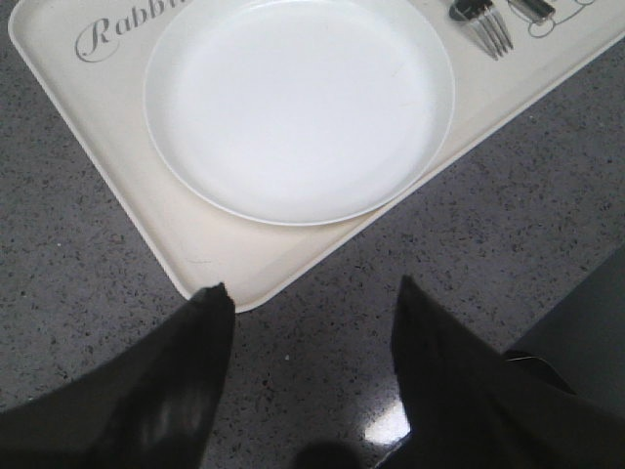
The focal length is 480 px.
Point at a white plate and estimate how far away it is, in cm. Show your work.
Pixel: (296, 111)
Endpoints: (145, 112), (451, 112)
Span in the image = 451 - 145 = 306 px
True span ≈ 18.3 cm
Distance from the camera = focal length · true span / span in the image = 480 · 18.3 / 306 = 28.7 cm
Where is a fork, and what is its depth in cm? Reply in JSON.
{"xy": [493, 34], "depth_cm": 32.9}
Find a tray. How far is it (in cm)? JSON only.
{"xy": [85, 49], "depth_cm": 32.7}
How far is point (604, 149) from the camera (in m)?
0.299
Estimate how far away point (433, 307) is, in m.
0.106
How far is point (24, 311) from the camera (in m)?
0.260
